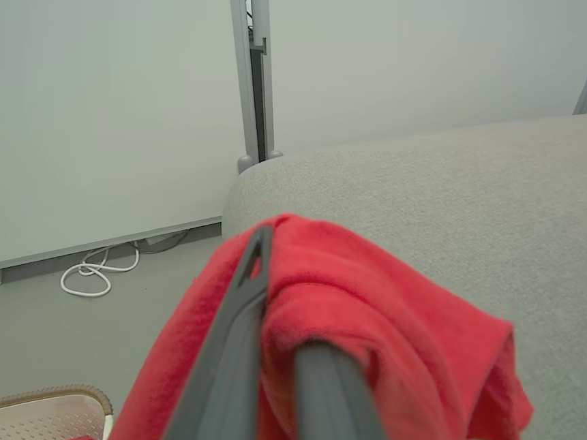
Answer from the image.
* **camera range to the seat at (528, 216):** 0.354 meters
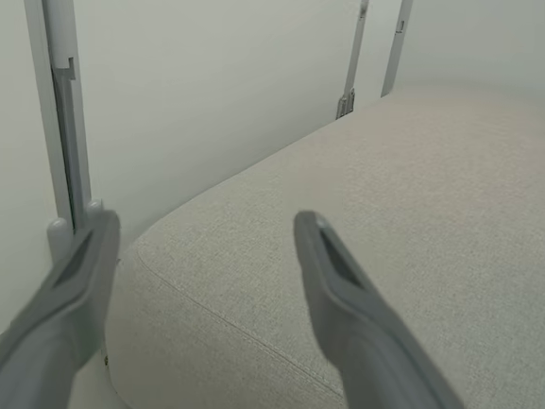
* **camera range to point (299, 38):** 1.196 meters
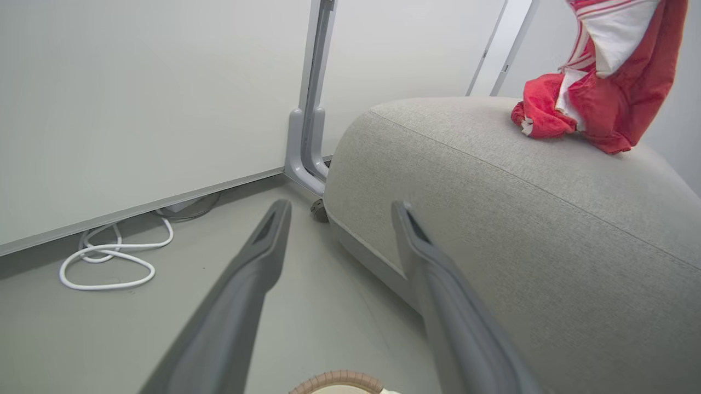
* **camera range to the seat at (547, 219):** 0.289 meters
